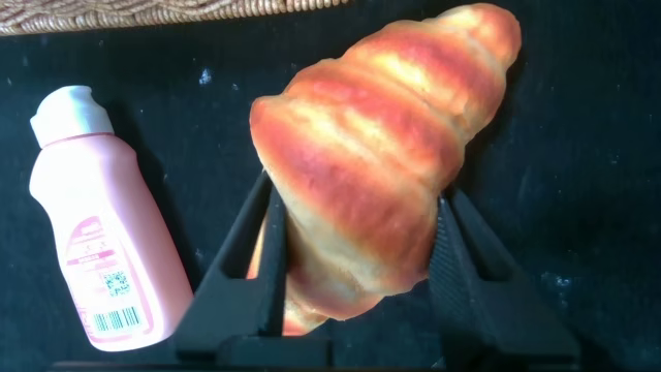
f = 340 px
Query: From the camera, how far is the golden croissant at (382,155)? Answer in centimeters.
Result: 9.8 centimeters
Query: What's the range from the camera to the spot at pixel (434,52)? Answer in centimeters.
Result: 10.1 centimeters
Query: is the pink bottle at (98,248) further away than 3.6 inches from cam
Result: yes
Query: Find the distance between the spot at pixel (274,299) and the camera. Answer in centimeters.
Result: 8.0 centimeters
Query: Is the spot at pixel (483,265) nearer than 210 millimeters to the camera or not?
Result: yes
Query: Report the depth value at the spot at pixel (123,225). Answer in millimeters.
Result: 137 millimeters
